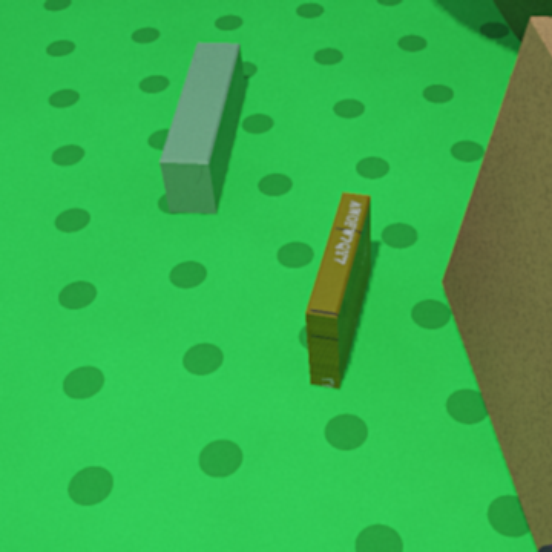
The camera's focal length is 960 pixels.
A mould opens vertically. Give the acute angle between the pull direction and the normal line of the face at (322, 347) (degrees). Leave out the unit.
90
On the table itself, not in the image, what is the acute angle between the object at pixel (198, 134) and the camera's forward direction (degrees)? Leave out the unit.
12
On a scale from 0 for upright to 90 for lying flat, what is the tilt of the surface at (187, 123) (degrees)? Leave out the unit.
90
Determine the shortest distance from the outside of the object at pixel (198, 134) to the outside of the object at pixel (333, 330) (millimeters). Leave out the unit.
54
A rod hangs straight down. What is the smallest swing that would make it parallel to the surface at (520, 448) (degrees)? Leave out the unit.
11
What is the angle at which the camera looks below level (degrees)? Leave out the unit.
47
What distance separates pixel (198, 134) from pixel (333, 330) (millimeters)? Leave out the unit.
108
